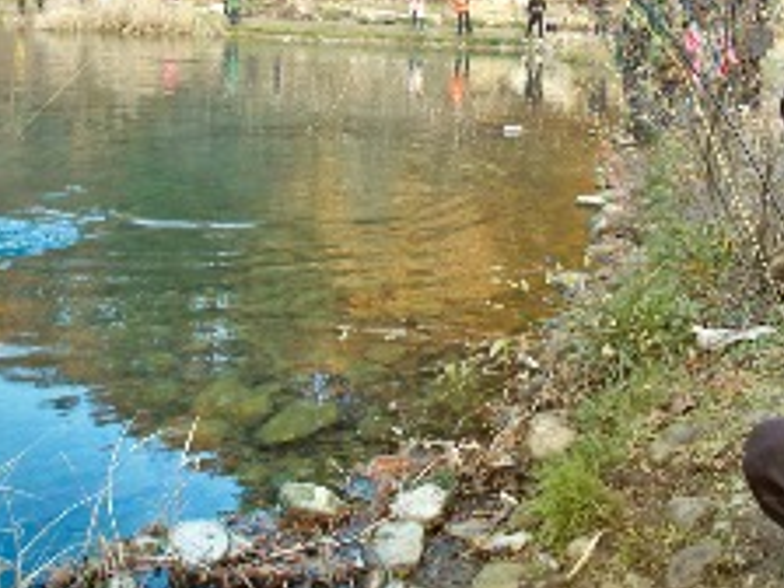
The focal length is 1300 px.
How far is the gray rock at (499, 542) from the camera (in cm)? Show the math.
Opposite edges: (474, 545), (531, 538)
Physical size ≈ 16.4 cm
Size in the image = √((531 - 474)² + (545 - 538)²) = 57 px
Distance = focal length · physical size / size in the image = 1300 · 16.4 / 57 = 374.0 cm
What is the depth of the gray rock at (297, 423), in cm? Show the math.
Opposite edges: (255, 437), (336, 407)
Physical size ≈ 33.8 cm
Size in the image = √((336 - 255)² + (437 - 407)²) = 86 px
Distance = focal length · physical size / size in the image = 1300 · 33.8 / 86 = 510.9 cm
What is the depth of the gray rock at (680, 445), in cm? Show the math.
Opposite edges: (650, 458), (702, 425)
Physical size ≈ 18.2 cm
Size in the image = √((702 - 650)² + (458 - 425)²) = 62 px
Distance = focal length · physical size / size in the image = 1300 · 18.2 / 62 = 381.6 cm
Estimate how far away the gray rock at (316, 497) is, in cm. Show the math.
Opposite edges: (278, 495), (345, 503)
Physical size ≈ 22.1 cm
Size in the image = √((345 - 278)² + (503 - 495)²) = 67 px
Distance = focal length · physical size / size in the image = 1300 · 22.1 / 67 = 428.8 cm
